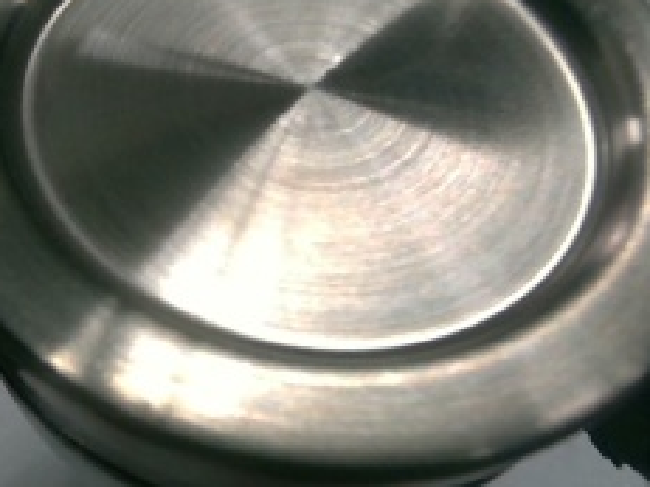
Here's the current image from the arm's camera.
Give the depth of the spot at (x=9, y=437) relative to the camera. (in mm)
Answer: 129 millimeters
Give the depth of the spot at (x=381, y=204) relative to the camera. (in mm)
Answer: 65 millimeters
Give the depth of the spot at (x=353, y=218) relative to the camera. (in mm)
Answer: 64 millimeters
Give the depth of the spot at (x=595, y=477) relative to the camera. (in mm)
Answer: 154 millimeters
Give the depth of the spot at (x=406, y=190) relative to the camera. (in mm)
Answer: 67 millimeters
